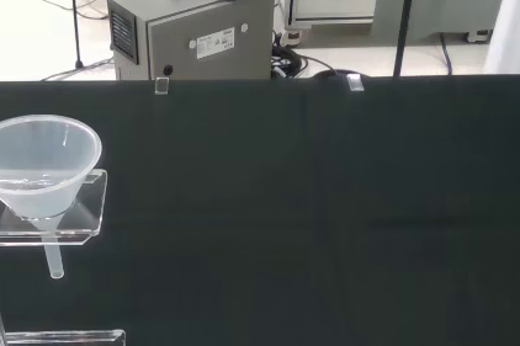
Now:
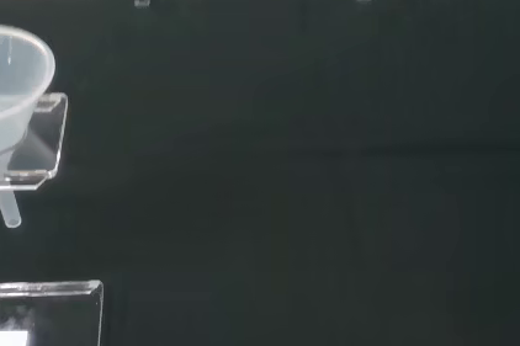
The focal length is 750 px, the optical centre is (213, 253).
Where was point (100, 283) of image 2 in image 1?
[123, 332]
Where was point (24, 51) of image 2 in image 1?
[76, 136]
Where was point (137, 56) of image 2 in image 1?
[157, 138]
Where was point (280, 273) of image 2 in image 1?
[280, 326]
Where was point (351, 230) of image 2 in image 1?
[343, 291]
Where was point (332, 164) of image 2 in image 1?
[326, 234]
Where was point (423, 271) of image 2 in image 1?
[405, 326]
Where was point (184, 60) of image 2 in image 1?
[198, 143]
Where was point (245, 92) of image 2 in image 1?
[251, 171]
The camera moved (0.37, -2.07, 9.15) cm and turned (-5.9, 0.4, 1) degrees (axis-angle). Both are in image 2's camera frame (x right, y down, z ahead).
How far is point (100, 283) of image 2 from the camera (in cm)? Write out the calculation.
In image 1: (123, 332)
Lens distortion: small
Without the rotation = (123, 332) rotated by (5.9, -0.4, -1) degrees = (119, 256)
Parallax in y = 256 - 283 = -27 px
Pixels from centre = 256 - 253 = 3 px
Depth = (focal length × move down - pixels from centre × move ahead) / parallax = (750 × (-2.07) - 3 × 9.15) / (-27) = (-1552.5 - 27.45) / (-27) = -1579.95 / (-27) = 58.5 cm
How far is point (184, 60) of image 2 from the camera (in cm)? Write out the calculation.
In image 1: (198, 143)
Lens distortion: small
Without the rotation = (198, 143) rotated by (5.9, -0.4, -1) degrees = (190, 63)
Parallax in x = 190 - 184 = 6 px, too small to triangulate
Depth by eye ≈ 82.2 cm
